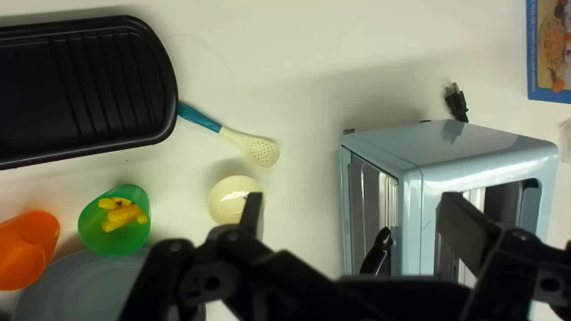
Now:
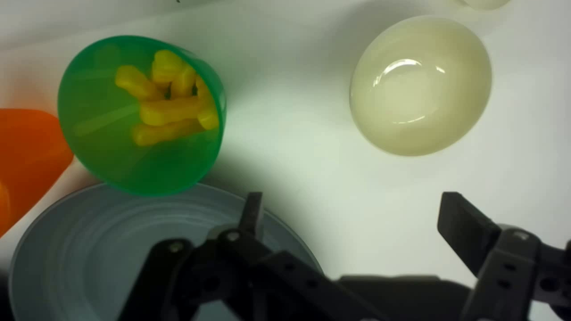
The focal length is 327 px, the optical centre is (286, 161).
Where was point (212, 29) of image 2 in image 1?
[143, 171]
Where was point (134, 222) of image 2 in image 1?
[93, 266]
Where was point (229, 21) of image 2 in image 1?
[152, 168]
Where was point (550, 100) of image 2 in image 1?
[299, 196]
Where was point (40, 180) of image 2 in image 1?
[52, 247]
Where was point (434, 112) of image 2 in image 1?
hidden
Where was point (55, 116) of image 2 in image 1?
[54, 212]
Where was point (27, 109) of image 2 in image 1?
[39, 210]
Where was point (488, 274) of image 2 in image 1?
on the gripper
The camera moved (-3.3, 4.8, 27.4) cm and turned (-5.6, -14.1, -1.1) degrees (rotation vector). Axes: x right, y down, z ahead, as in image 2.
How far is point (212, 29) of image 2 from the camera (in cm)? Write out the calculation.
Same point in image 1: (143, 171)
Lens distortion: small
Corrected for the turn = (143, 171) rotated by (5.6, 14.1, 1.1) degrees = (231, 137)
Disparity in y = 137 − 29 = 108 px
Pixels from centre = 137 − 161 = -24 px
Depth = (focal length × move down − pixels from centre × move ahead) / disparity = (327 × 4.8 − (-24) × 27.4) / 108 = (1569.6 − (-657.6)) / 108 = 2227.2 / 108 = 20.6 cm
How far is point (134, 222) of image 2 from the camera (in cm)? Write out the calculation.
Same point in image 1: (93, 266)
Lens distortion: small
Corrected for the turn = (93, 266) rotated by (5.6, 14.1, 1.1) degrees = (191, 220)
Disparity in x = 191 − 134 = 57 px
Pixels from centre = 191 − 286 = -95 px
Depth = (focal length × move right − pixels from centre × move ahead) / disparity = (327 × (-3.3) − (-95) × 27.4) / 57 = (-1079.1 − (-2603)) / 57 = 1523.9 / 57 = 26.7 cm
